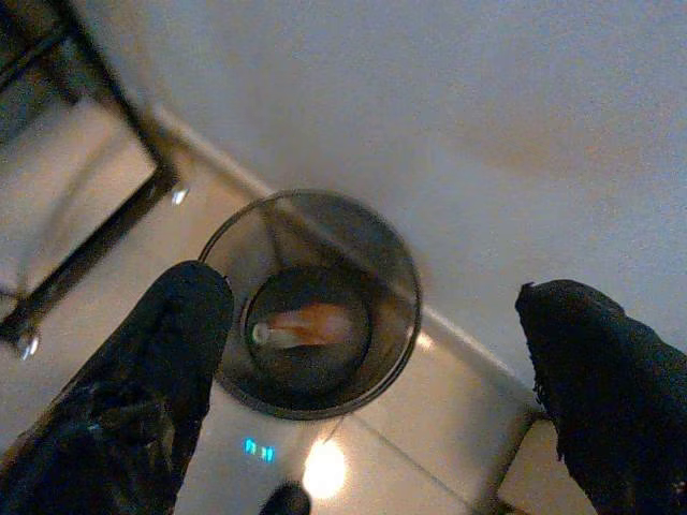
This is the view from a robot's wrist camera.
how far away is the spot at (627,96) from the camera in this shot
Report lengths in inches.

8.1 inches

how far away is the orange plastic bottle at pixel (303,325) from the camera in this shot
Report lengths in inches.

26.4 inches

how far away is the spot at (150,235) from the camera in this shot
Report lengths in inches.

28.1 inches

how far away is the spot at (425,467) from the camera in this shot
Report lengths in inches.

25.1 inches

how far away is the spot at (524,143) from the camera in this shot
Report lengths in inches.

10.4 inches

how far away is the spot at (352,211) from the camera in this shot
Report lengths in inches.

19.1 inches

